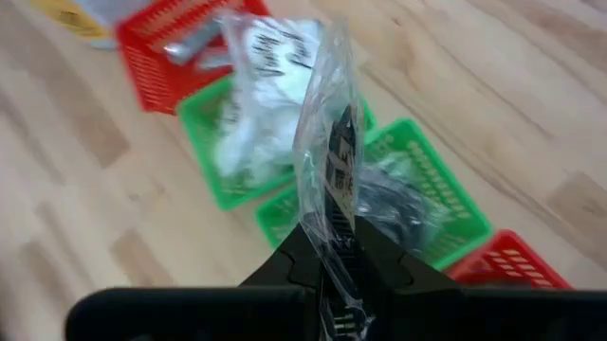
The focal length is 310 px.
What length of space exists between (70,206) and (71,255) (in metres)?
0.055

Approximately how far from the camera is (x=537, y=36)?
0.999 ft

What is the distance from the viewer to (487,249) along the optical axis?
223mm

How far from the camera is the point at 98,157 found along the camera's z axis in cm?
35.6

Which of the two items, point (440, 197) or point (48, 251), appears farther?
point (48, 251)

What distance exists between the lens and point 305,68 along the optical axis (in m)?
0.228

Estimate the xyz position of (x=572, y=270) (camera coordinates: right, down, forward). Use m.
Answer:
(0.231, 0.085, 0.262)

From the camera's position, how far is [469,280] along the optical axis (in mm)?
235

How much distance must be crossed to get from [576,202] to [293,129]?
25.9 cm

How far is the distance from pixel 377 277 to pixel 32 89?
1.649ft

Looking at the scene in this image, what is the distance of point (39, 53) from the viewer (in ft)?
1.311

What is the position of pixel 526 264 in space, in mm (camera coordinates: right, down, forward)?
(165, 69, 225)

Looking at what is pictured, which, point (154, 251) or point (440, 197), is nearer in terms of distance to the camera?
point (440, 197)

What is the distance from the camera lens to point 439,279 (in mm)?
62

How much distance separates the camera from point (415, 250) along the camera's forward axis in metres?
0.237

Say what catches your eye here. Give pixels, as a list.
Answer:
- clear toiletry packet (326, 142)

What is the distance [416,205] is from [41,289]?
40.2cm

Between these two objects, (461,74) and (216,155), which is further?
(461,74)
